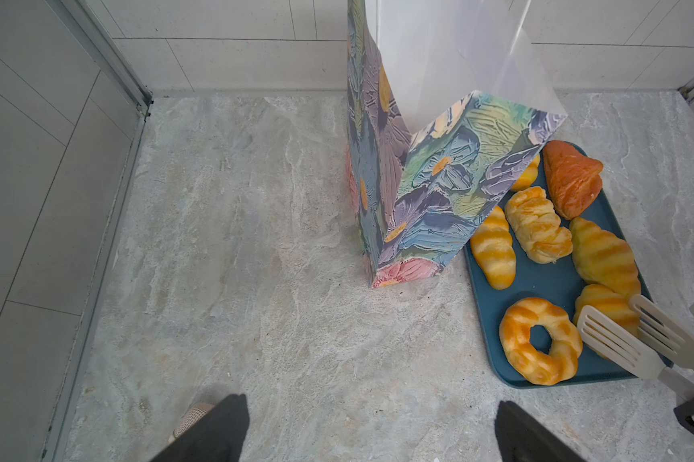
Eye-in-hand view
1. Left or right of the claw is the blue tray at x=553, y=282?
Right.
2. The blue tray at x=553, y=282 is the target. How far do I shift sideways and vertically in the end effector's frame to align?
Right: 28.0 cm, then down: 13.5 cm.
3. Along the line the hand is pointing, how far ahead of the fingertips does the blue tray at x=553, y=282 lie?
Approximately 28.5 cm.
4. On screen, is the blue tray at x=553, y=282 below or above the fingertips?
Above.
